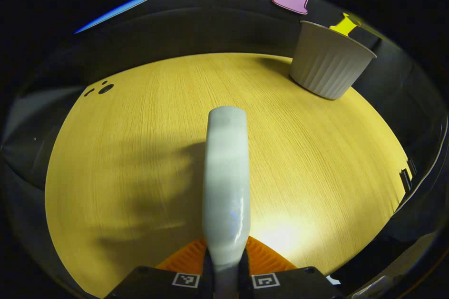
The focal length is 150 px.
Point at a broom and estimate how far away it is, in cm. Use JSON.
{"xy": [227, 179], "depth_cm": 11.2}
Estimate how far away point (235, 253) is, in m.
0.10
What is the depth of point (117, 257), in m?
0.13
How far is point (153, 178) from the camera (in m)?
0.18
